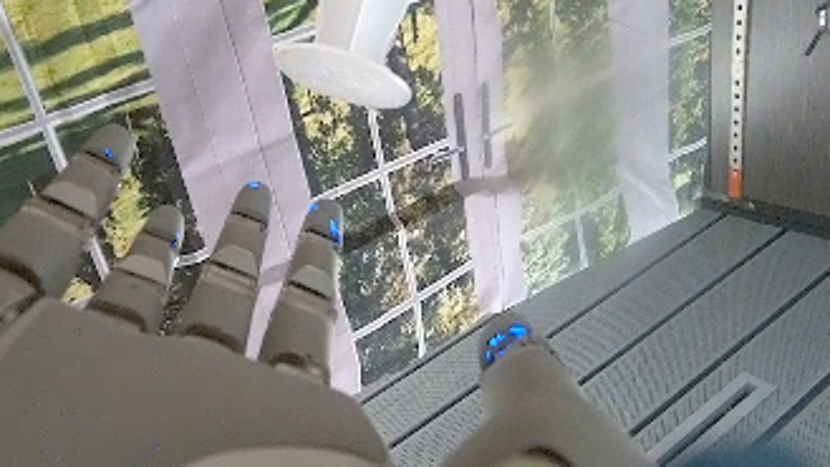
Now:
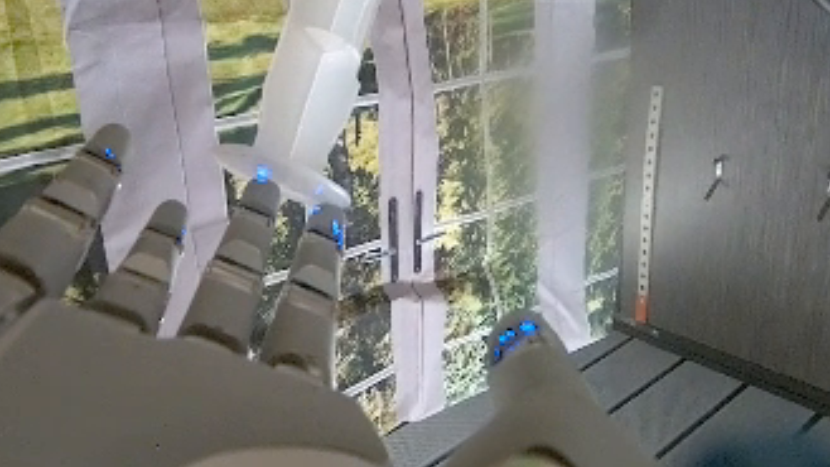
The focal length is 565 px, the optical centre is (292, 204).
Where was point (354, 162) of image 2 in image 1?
[414, 62]
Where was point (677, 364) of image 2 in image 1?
[776, 237]
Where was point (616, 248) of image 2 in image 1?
[704, 118]
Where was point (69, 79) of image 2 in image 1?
[127, 17]
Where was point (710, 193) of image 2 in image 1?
[812, 45]
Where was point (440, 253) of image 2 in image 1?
[511, 145]
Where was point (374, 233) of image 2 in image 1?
[440, 132]
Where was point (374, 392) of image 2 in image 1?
[454, 288]
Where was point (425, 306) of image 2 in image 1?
[499, 200]
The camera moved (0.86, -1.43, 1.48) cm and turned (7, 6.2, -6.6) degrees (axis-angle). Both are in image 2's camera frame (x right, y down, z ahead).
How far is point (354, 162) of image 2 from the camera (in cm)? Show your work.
Same point in image 1: (414, 62)
Lens distortion: small, but non-square pixels can throw off triangulation
Depth by eye ≈ 77.5 cm
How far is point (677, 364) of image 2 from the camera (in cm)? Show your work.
Same point in image 1: (776, 237)
Lens distortion: small, but non-square pixels can throw off triangulation
Depth by eye ≈ 208.1 cm
